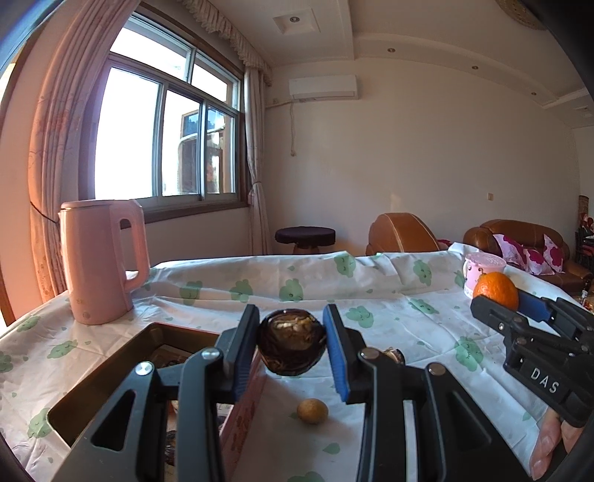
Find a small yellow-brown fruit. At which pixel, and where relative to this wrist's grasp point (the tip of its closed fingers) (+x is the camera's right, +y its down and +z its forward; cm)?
(313, 410), offset (1.9, 9.8, 2.7)

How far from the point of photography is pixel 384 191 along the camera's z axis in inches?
90.54

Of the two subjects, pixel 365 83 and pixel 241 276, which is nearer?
pixel 241 276

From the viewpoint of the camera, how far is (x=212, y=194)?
1.89 metres

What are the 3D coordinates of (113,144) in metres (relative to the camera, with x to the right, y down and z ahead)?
(-1.014, -0.629, 0.892)

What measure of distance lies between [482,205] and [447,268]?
2552 mm

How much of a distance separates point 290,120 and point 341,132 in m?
0.63

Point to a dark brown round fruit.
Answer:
[292,342]

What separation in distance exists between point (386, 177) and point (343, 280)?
7.389 ft

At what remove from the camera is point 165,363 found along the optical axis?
0.734 feet

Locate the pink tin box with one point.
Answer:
(111, 375)

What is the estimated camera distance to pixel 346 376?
2.74 inches

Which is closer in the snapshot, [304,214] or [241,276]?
[241,276]

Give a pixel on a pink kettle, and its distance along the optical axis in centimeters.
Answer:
[100,260], 28.7 centimeters

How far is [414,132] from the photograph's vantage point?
2031 mm

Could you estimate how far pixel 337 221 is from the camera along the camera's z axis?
8.227 feet

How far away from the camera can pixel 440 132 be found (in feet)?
6.33

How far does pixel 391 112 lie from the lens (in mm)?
2040

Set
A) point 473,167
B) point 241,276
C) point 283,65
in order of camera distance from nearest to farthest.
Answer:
point 241,276 < point 473,167 < point 283,65

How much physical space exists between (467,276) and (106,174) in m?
1.57

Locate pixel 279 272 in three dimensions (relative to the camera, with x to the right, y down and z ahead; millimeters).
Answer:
(-21, 36, 436)
